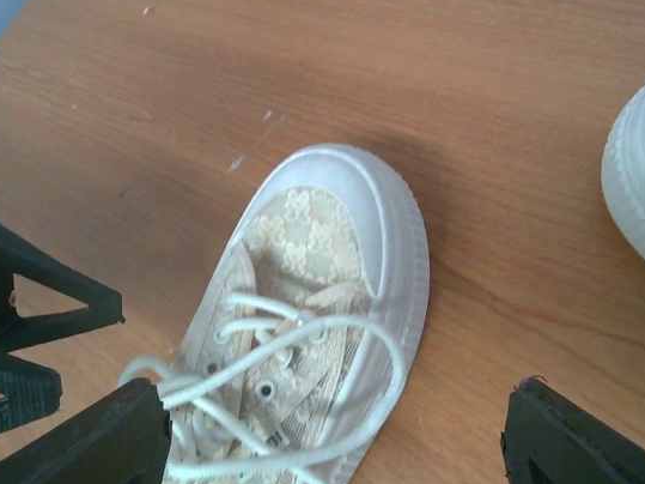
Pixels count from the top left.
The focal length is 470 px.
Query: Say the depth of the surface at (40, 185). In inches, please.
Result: Its depth is about 15.4 in.
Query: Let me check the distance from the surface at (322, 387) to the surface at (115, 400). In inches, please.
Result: Roughly 4.6 in in a straight line.
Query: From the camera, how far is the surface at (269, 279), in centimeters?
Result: 22.6 cm, roughly.
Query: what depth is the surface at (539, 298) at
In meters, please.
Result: Its depth is about 0.204 m.
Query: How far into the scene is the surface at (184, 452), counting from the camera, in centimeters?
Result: The surface at (184, 452) sits about 17.0 cm away.
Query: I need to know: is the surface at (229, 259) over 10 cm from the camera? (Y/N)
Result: Y
